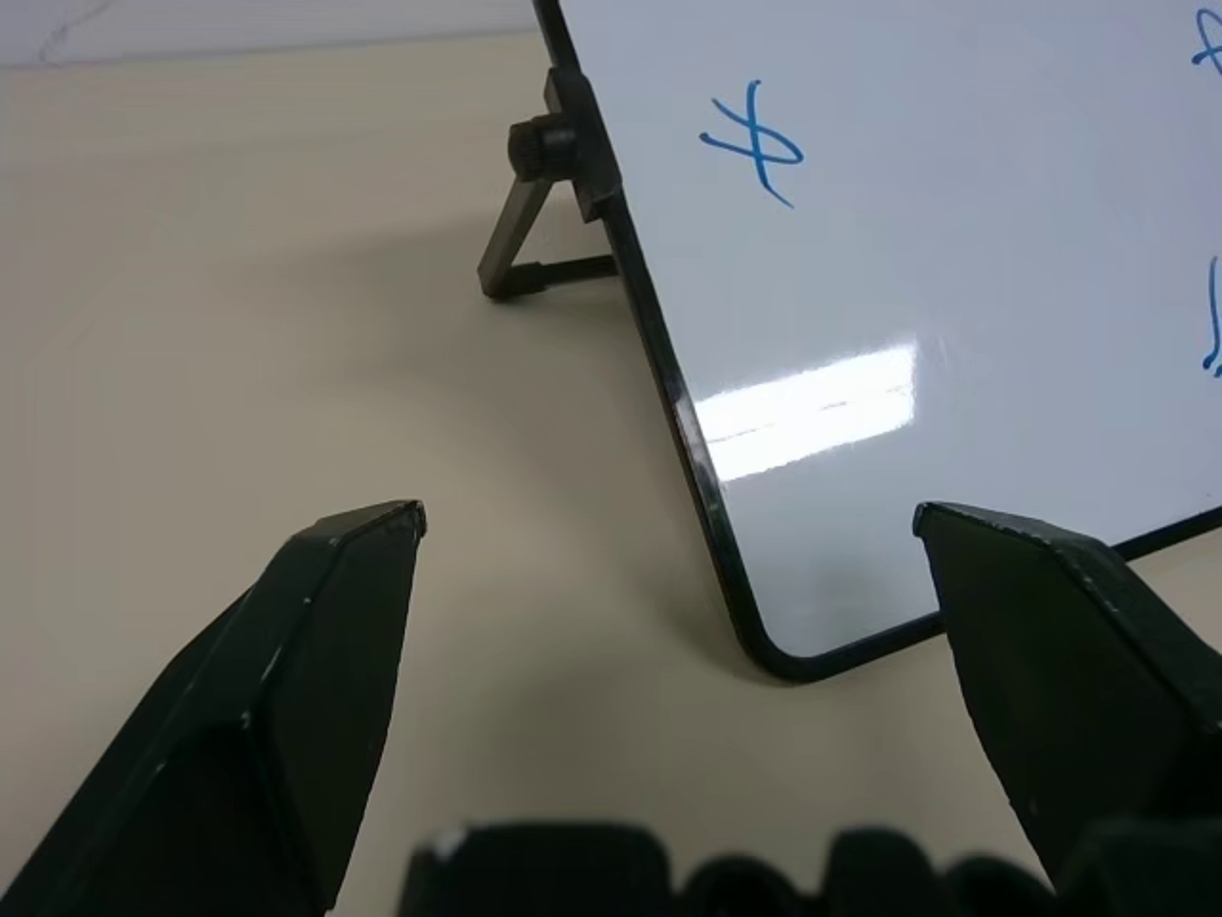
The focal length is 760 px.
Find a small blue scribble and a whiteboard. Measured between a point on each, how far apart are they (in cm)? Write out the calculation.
Small blue scribble: at (749, 123), depth ~ 17.7 cm
Whiteboard: at (944, 300), depth ~ 17.9 cm
Difference across the image ~ 6.2 cm
Depth difference = 17.9 - 17.7 = 0.2 cm
Total distance = sqrt(difference across the image**2 + depth difference**2) = sqrt(6.2**2 + 0.2**2) = 6.2 cm
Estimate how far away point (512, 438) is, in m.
0.214
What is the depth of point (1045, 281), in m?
0.187
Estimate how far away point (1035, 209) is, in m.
0.192
